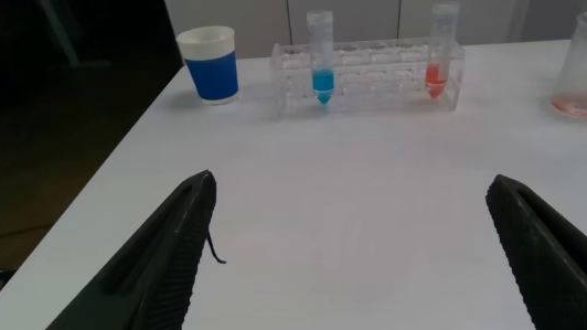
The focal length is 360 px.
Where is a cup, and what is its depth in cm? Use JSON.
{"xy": [205, 43], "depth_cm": 45.4}
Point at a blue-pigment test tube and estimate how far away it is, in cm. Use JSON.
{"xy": [320, 18], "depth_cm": 41.2}
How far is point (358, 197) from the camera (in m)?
0.34
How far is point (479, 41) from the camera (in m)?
1.12
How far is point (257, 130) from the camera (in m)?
0.45
